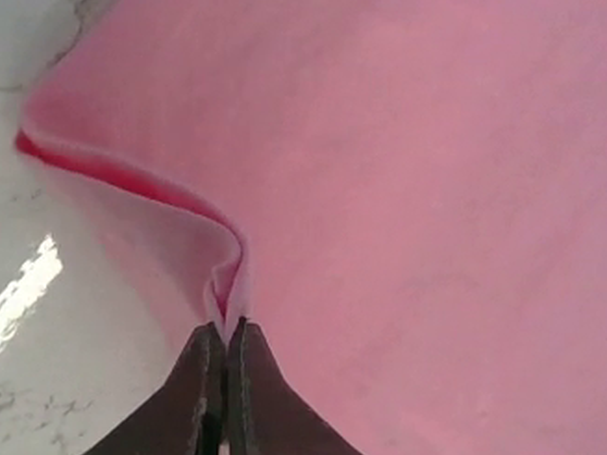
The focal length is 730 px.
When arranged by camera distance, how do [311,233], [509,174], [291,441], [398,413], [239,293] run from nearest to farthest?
[291,441] → [239,293] → [311,233] → [509,174] → [398,413]

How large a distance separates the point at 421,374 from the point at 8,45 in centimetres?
21.1

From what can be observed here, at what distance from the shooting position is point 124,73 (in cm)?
20.3

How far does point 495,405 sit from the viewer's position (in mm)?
345

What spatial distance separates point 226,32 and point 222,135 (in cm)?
3.1

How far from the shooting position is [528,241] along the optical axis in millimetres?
312

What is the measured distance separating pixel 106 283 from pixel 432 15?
0.453 feet

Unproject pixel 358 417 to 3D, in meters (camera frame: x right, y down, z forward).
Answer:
(0.022, 0.079, 0.304)

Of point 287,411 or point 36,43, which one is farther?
point 36,43

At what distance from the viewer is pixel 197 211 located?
0.580 ft

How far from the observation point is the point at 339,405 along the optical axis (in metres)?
0.29

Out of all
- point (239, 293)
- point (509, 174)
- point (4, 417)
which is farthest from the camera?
point (509, 174)

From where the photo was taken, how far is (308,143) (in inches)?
9.51

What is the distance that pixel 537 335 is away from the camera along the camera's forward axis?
1.112 feet

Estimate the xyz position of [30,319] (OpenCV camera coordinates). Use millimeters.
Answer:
(-84, 28, 216)

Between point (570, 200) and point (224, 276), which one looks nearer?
point (224, 276)

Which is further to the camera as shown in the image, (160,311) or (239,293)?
(160,311)

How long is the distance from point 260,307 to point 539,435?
0.19 meters

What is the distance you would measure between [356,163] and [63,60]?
105 millimetres

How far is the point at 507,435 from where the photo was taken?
0.36 m

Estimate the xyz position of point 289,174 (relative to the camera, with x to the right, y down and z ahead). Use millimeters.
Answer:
(-5, -17, 242)

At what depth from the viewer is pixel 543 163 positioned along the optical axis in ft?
0.98

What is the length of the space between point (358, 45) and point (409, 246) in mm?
82
